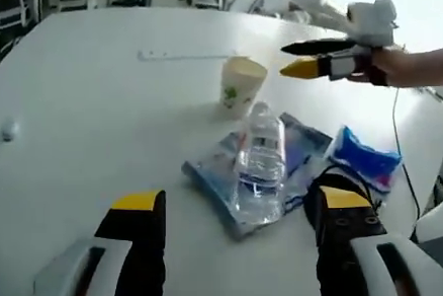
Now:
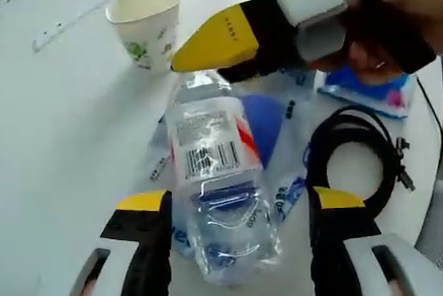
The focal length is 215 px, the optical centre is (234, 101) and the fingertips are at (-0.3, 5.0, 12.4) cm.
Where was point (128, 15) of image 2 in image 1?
[235, 68]
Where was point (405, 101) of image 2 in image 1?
[390, 183]
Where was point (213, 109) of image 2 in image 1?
[272, 129]
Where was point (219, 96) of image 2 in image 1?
[276, 125]
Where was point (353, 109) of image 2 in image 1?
[350, 175]
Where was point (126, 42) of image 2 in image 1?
[226, 84]
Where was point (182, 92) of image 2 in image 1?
[256, 118]
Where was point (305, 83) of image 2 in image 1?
[320, 149]
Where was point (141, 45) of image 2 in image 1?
[236, 90]
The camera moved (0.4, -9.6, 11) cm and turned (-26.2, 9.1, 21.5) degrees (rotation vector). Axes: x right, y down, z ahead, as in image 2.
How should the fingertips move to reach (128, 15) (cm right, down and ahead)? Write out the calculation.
In image 1: (235, 68)
Lens distortion: too large to triangulate
Depth by eye ≈ 18.1 cm
Right of the camera ≈ -10.4 cm
Down from the camera ≈ -8.4 cm
Offset = (right, down, depth) - fingertips = (-10.4, -8.4, 18.1) - (-0.3, 5.0, 12.4) = (-10.1, -13.4, 5.7) cm
Would closing now pinch that exact spot? no
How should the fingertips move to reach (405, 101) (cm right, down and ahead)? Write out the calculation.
In image 1: (390, 183)
Lens distortion: too large to triangulate
Depth by eye ≈ 21.7 cm
Right of the camera ≈ 22.4 cm
Down from the camera ≈ 0.1 cm
Offset = (right, down, depth) - fingertips = (22.4, 0.1, 21.7) - (-0.3, 5.0, 12.4) = (22.7, -4.9, 9.3) cm
Would closing now pinch that exact spot? no
